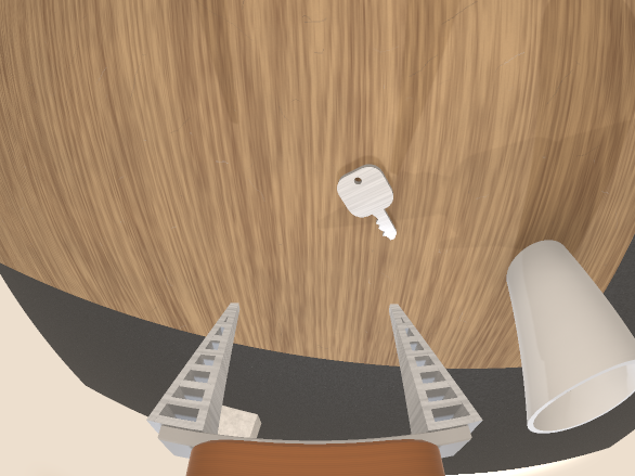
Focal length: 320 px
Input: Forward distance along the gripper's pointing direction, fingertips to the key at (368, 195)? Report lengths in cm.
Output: 3.9
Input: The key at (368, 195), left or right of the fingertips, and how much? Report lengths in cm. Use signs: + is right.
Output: 2.8
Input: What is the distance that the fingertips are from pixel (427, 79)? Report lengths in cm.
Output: 12.0
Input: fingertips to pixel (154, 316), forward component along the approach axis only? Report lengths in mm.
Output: 88
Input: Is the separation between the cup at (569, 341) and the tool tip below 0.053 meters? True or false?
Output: False
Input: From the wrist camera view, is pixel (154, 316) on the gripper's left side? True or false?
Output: True
